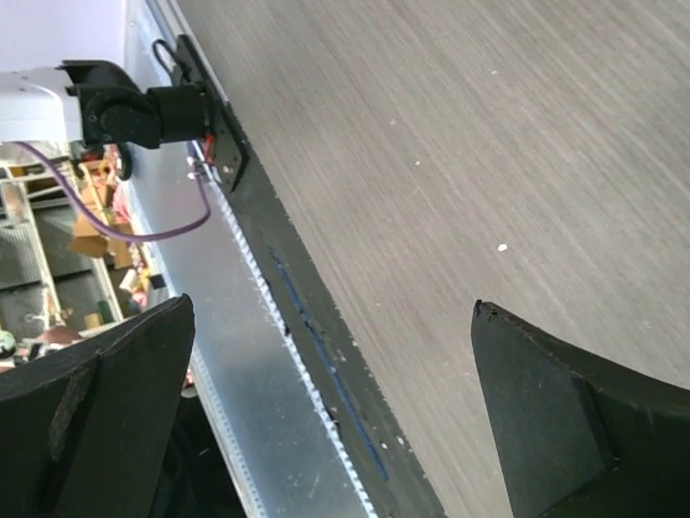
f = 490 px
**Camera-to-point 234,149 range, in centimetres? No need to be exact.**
52

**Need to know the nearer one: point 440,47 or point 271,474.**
point 440,47

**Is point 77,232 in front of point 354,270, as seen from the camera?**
nope

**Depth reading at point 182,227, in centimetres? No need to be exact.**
72

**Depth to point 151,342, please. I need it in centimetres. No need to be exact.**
12

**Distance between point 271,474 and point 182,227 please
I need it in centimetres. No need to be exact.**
38

